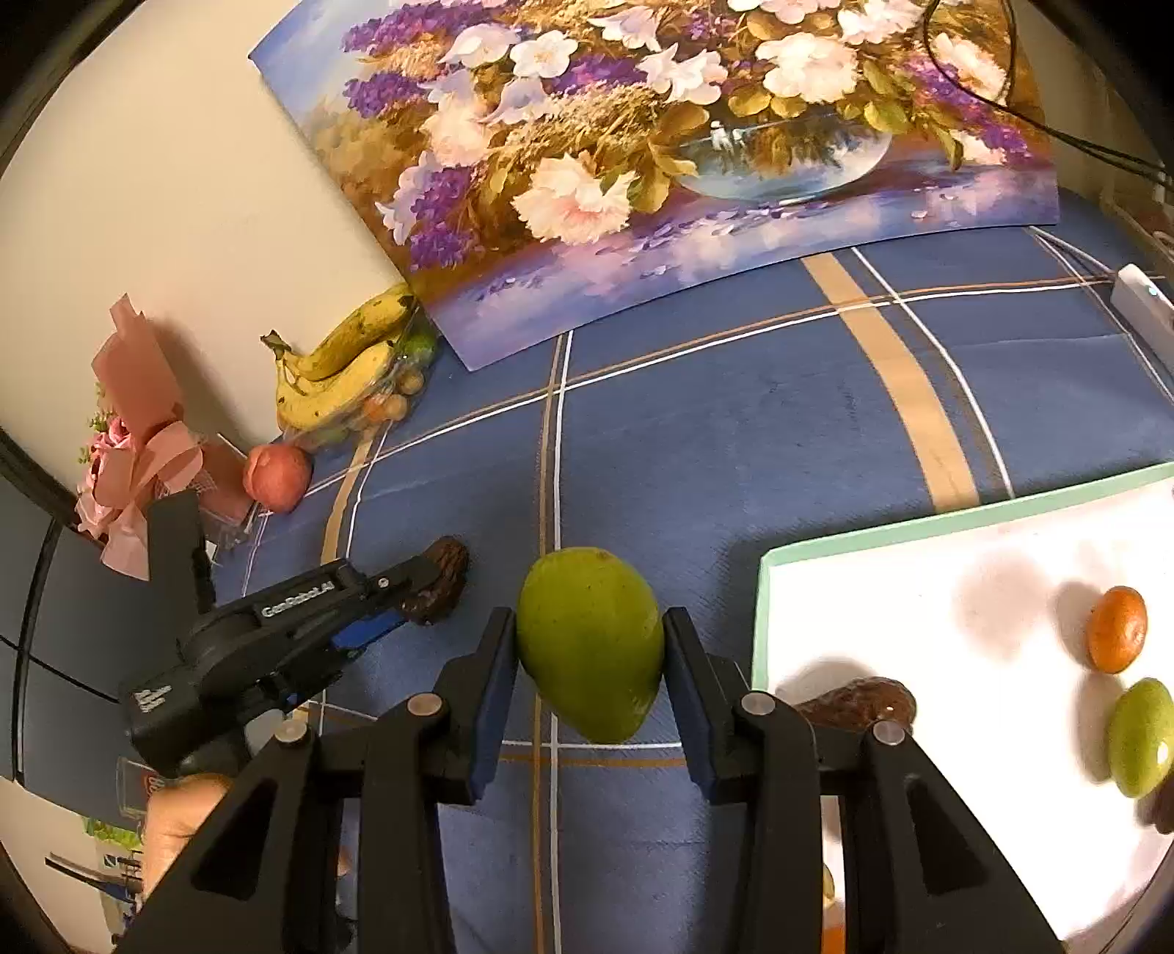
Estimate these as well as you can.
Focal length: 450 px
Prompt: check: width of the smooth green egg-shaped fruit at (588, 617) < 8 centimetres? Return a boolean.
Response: True

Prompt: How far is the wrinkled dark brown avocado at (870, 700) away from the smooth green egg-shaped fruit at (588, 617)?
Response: 10.2 centimetres.

